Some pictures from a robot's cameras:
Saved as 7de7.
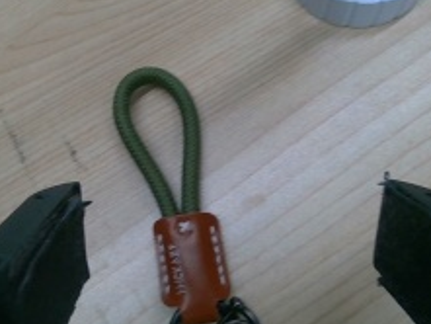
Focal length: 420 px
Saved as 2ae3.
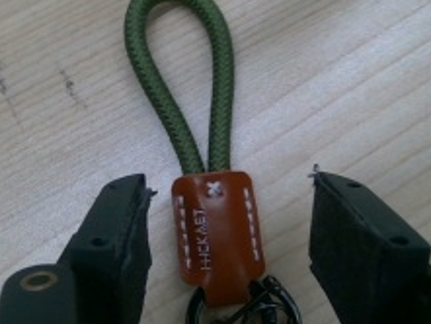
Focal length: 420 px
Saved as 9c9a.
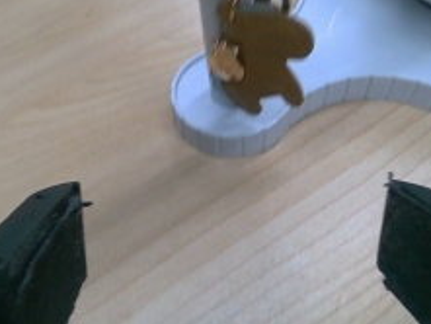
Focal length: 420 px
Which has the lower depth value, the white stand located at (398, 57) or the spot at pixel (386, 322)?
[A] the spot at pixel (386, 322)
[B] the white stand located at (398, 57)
[A] the spot at pixel (386, 322)
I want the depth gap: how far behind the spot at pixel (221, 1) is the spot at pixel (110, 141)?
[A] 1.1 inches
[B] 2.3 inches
[B] 2.3 inches
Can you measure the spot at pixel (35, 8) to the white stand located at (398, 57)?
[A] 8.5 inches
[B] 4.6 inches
[A] 8.5 inches
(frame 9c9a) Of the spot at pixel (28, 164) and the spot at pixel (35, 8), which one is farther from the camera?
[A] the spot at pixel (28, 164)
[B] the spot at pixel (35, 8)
[B] the spot at pixel (35, 8)
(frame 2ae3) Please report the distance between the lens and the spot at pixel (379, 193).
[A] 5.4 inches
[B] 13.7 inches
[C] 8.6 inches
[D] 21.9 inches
[A] 5.4 inches
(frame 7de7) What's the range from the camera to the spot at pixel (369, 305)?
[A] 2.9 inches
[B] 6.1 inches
[B] 6.1 inches
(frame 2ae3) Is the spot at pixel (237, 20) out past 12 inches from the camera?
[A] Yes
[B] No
[B] No
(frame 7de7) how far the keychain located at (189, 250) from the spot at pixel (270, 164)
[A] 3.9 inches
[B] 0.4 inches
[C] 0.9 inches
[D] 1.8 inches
[D] 1.8 inches
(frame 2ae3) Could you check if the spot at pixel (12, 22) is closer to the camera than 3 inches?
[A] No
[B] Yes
[A] No
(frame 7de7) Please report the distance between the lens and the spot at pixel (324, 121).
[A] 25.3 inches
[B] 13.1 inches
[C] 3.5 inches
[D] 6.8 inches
[D] 6.8 inches
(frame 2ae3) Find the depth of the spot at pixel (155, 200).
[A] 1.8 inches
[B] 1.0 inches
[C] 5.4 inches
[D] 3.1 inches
[C] 5.4 inches
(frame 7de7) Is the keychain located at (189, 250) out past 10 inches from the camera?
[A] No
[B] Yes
[A] No
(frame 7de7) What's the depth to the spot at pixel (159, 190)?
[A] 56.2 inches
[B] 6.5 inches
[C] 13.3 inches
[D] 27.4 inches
[B] 6.5 inches
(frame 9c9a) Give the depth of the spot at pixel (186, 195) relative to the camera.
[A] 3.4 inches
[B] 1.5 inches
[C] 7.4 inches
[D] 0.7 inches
[C] 7.4 inches
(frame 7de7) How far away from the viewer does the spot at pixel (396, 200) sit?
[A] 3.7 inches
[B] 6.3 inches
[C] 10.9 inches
[A] 3.7 inches
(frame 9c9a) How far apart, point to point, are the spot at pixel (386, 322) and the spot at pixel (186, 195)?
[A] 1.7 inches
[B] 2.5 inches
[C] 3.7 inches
[C] 3.7 inches
